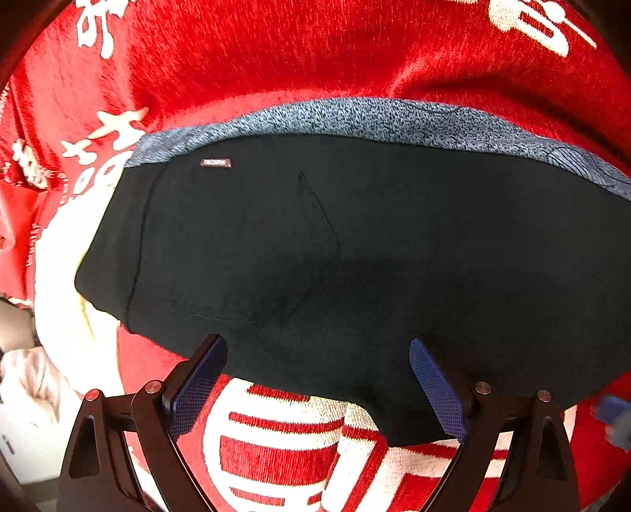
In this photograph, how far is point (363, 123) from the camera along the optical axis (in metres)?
0.14

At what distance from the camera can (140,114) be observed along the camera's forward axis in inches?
8.20

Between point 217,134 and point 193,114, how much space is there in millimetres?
108

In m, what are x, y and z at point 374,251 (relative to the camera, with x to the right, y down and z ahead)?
(0.032, -0.009, 0.129)

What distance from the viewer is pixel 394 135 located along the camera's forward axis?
13.5 cm

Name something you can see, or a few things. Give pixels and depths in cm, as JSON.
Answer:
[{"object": "small label", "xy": [215, 162], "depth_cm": 16.4}, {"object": "dark navy fabric pants", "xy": [374, 252], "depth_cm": 12.9}]

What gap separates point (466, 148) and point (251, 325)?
178 millimetres

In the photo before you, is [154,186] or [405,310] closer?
[405,310]

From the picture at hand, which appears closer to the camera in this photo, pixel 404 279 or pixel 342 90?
pixel 404 279

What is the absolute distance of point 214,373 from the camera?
95 millimetres

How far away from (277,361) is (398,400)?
7.0cm

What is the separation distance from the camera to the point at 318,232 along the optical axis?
0.14 metres

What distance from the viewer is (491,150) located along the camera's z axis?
4.72 inches

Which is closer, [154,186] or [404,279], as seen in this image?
[404,279]

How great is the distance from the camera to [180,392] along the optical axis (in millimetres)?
66

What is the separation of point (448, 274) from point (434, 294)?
14 millimetres

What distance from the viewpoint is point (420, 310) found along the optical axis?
0.12 metres

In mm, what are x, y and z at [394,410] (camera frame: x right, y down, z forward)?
(42, 77, 108)
